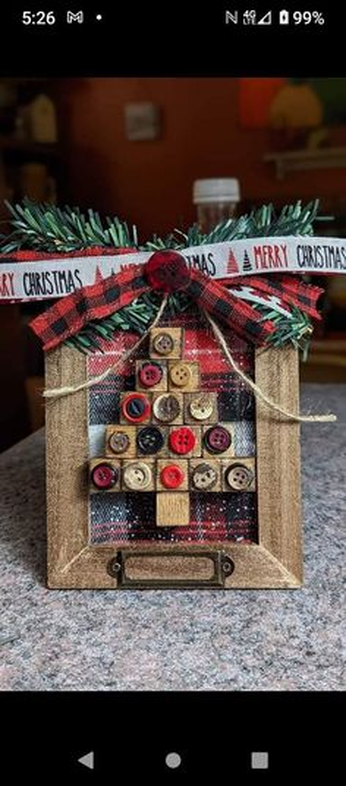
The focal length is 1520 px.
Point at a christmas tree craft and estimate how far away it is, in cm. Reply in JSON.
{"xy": [170, 436], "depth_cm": 77.8}
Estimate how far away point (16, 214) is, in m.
0.785
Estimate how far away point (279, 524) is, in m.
0.792
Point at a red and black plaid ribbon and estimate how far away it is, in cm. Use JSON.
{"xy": [172, 280], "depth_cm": 77.0}
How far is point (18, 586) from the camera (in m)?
0.815
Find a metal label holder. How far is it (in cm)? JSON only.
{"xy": [170, 580], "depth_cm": 79.7}
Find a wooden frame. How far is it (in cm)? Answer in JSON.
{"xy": [239, 558], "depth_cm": 79.4}
